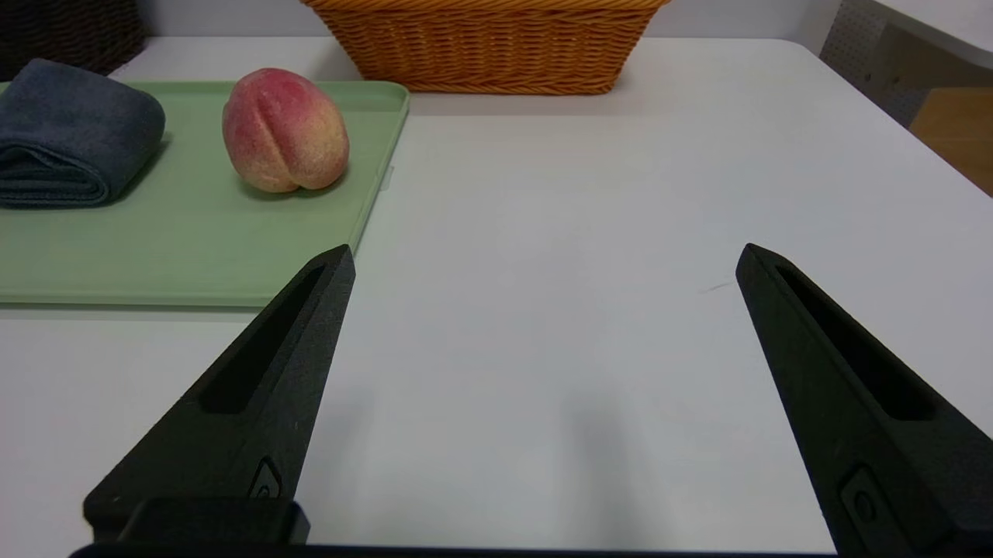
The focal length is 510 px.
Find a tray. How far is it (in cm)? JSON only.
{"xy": [202, 242], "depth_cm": 29.4}
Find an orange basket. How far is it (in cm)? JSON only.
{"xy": [543, 47], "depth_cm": 41.0}
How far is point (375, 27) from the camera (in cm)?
40.2
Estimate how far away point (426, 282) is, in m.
0.27
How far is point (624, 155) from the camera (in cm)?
37.2
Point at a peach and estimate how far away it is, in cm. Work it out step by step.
Position in the image: (284, 125)
Edges: (280, 69), (290, 190)
Size in pixels = sqrt((290 - 280)**2 + (190 - 69)**2) = 121 px
True size ~ 7.1 cm
Depth = focal length * true size / size in pixels = 510 * 7.1 / 121 = 29.9 cm
